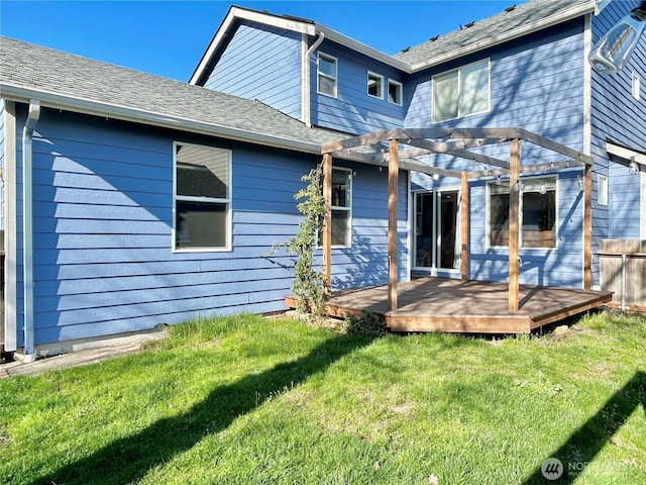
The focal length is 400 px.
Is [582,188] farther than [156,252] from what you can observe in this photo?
Yes

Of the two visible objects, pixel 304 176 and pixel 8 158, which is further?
pixel 304 176

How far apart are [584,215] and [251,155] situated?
5870 millimetres

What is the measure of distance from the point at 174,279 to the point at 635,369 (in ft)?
17.5

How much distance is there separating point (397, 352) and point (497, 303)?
2184mm

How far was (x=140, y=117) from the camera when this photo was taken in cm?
474

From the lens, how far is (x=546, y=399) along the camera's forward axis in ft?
10.8

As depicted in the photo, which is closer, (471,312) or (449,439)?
(449,439)

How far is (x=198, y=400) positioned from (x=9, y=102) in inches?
142

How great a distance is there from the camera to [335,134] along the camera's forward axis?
826 centimetres

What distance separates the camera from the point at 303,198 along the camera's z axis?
6824 millimetres

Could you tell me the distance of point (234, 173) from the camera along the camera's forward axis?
594cm

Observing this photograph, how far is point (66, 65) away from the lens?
5773 mm

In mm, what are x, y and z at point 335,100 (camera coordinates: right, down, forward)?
(275, -3096, 8758)

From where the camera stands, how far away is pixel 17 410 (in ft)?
9.99

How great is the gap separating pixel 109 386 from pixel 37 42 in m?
6.24

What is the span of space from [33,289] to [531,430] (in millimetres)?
4781

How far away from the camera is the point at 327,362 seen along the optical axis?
408 centimetres

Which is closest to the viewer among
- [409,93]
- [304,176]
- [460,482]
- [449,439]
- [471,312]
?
[460,482]

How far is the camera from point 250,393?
11.0ft

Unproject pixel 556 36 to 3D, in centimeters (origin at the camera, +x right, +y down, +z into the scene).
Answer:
(446, -392, 766)

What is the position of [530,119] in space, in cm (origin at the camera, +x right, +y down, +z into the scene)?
(418, -247, 809)

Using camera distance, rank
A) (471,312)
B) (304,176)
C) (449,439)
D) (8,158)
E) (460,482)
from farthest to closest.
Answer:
(304,176) → (471,312) → (8,158) → (449,439) → (460,482)
